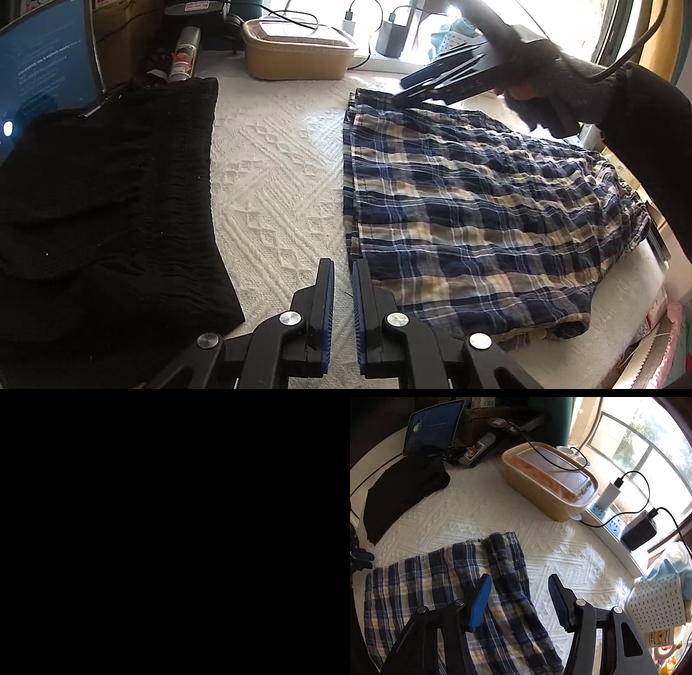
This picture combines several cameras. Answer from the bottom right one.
1. What distance separates the tan box seen at [548, 486] from the camera? Reply in plain English.
The camera depth at the tan box seen at [548, 486] is 171 mm.
2. What distance separates point [515, 480] from the camera? Reply in plain English.
The camera depth at point [515, 480] is 202 mm.
3. What distance separates point [417, 535] from the camera? Reply in plain English.
The camera depth at point [417, 535] is 165 mm.
4. What distance separates the white charger seen at [609, 493] from the camera? Reply in plain English.
The camera depth at the white charger seen at [609, 493] is 186 mm.
5. What distance separates the plaid pants seen at [446, 589] from the camera? Reply in plain English.
The camera depth at the plaid pants seen at [446, 589] is 128 mm.
6. What distance separates point [482, 630] from the camera? Reply in plain English.
The camera depth at point [482, 630] is 110 mm.
7. What depth would a depth sensor at the camera report for point [565, 463]? Reply in plain English.
Looking through the camera, point [565, 463] is about 190 mm away.
8. So is point [531, 512] further from the camera than 90 mm, would you say?
yes
